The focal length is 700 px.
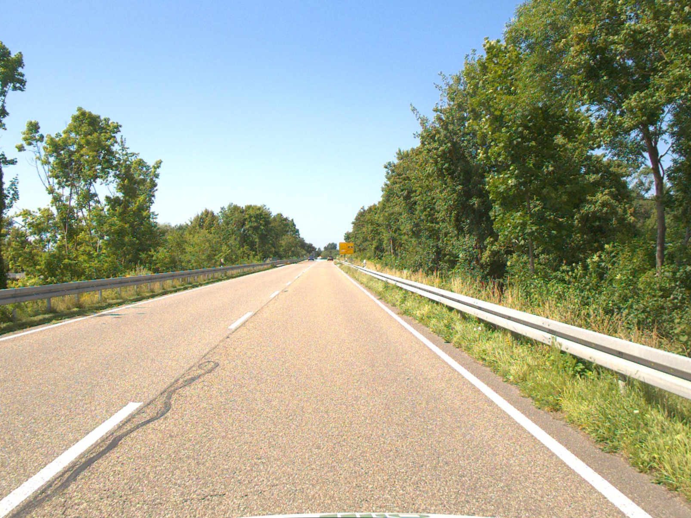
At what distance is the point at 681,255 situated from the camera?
17.5 m

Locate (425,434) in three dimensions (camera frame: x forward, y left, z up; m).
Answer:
(6.14, -0.70, -1.47)

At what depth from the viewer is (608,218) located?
29.9 meters

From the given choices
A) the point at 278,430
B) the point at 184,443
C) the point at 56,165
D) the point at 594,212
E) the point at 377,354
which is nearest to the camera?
the point at 184,443

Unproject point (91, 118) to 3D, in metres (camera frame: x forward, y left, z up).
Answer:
(41.63, 15.23, 8.01)

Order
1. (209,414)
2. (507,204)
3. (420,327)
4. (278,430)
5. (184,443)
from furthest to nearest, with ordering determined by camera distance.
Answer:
1. (507,204)
2. (420,327)
3. (209,414)
4. (278,430)
5. (184,443)

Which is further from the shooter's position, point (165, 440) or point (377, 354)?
point (377, 354)

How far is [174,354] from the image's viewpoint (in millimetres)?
10908

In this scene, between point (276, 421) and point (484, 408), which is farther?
point (484, 408)

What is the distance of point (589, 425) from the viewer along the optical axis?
6170 millimetres

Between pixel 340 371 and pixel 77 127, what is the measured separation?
36496mm

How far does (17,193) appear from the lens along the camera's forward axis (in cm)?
3330

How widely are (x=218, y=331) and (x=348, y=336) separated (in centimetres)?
271

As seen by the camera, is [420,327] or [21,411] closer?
[21,411]

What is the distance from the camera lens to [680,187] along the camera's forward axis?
14.8 m

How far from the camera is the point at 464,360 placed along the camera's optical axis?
10.4m

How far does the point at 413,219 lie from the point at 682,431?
39.5 meters

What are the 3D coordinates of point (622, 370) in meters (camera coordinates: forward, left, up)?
(5.95, -2.35, -0.90)

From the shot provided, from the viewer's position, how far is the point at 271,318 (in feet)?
56.6

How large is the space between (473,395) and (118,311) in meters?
13.5

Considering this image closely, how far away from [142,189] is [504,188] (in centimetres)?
4010

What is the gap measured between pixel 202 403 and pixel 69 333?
7.44m

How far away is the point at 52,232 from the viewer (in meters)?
48.7
